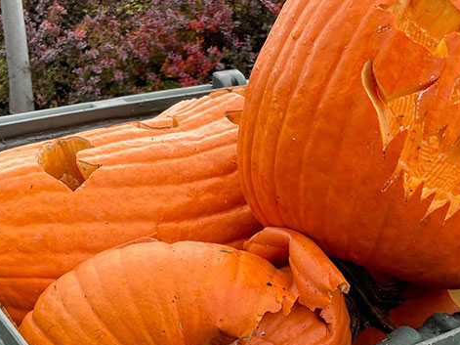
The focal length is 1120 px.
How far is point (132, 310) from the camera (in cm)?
102.7
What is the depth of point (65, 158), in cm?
131.9
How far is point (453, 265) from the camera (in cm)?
109.3
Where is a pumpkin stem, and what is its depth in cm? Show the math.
Position in the image: (369, 298)
Edges: (346, 261), (390, 332)
Span in the image = sqrt((390 - 346)^2 + (332 - 261)^2) = 84 px
Actual span ≈ 8.9 cm
Depth = focal length * actual span / span in the image = 1120 * 8.9 / 84 = 118.7 cm
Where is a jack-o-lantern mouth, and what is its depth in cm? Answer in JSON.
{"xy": [448, 150], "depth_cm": 104.1}
